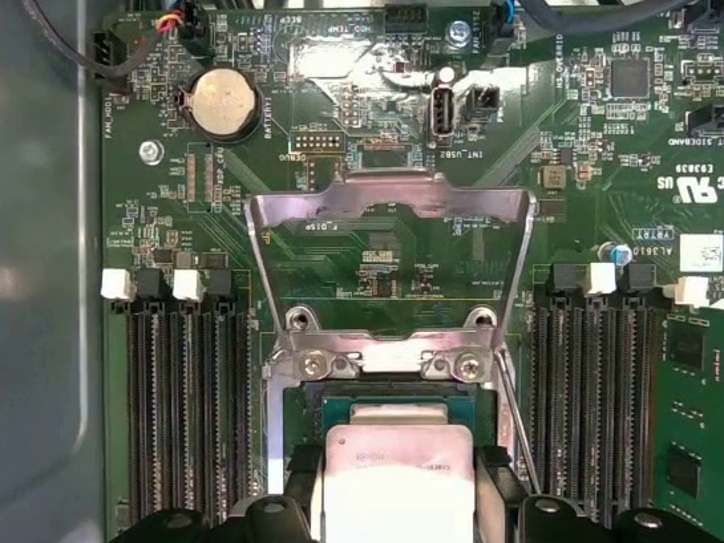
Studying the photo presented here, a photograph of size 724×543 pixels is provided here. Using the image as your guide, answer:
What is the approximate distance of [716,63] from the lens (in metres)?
0.155

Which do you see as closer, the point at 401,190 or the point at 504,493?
the point at 504,493

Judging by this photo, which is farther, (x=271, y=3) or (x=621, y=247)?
(x=271, y=3)

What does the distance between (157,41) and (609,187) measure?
13.8cm

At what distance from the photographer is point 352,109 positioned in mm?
160

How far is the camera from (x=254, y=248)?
16.2 centimetres

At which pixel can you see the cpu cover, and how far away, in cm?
[396, 193], 15.7 cm

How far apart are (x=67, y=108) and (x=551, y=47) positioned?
0.472ft

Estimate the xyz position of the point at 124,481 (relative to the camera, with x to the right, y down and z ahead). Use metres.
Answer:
(-0.075, 0.066, 0.166)

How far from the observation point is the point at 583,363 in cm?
15.7

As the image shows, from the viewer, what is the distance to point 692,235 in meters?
0.157

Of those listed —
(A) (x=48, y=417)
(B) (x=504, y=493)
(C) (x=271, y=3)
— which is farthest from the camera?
(C) (x=271, y=3)

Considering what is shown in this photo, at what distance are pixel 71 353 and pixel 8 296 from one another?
0.032 meters

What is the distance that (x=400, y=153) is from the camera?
0.160 metres

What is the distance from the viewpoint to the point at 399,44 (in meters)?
0.159

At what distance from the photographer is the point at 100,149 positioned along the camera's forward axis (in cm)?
16.3

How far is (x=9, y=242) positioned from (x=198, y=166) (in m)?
0.055

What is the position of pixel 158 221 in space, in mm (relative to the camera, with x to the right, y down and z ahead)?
(-63, -16, 163)
